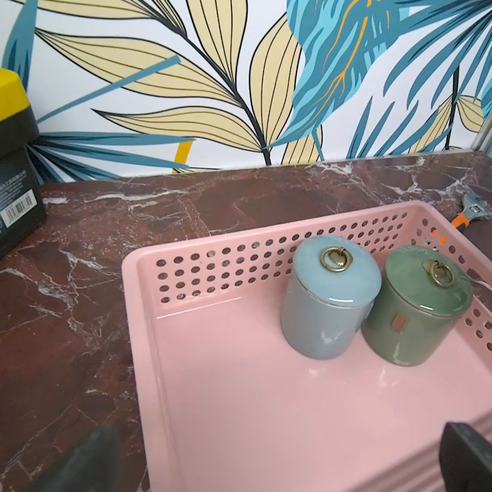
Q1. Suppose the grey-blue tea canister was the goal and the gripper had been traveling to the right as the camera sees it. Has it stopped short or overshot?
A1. stopped short

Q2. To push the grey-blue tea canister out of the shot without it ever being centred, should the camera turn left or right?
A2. left

